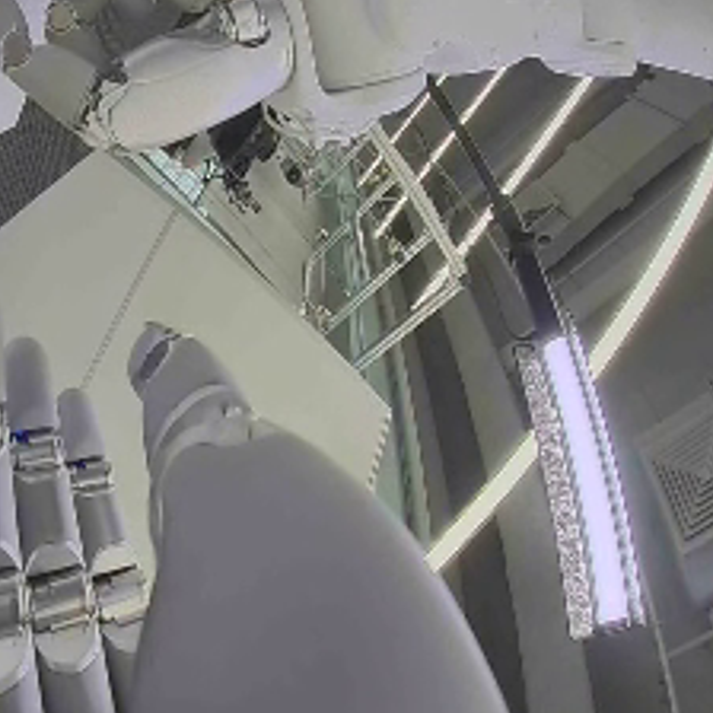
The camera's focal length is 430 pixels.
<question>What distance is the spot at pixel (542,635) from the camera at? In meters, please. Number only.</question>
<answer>1.7</answer>
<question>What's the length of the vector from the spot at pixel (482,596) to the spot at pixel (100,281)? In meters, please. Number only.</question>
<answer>1.9</answer>
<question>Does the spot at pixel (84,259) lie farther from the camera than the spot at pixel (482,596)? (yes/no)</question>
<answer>No.</answer>
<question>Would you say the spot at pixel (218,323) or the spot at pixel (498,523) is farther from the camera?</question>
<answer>spot at pixel (498,523)</answer>
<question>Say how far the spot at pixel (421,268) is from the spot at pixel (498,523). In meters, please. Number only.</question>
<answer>1.5</answer>
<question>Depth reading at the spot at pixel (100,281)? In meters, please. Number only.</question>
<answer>0.8</answer>
